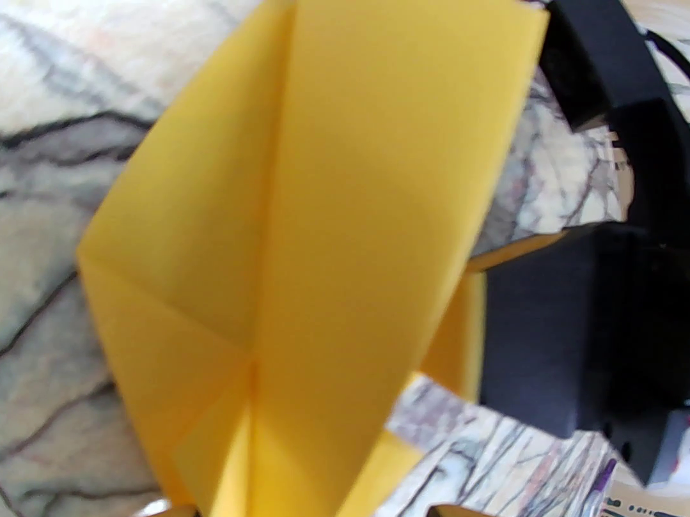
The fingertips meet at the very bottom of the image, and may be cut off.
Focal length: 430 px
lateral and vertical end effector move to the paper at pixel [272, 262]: 0.4 centimeters left, 4.6 centimeters up.
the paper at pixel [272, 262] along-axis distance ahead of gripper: 3.8 centimeters.
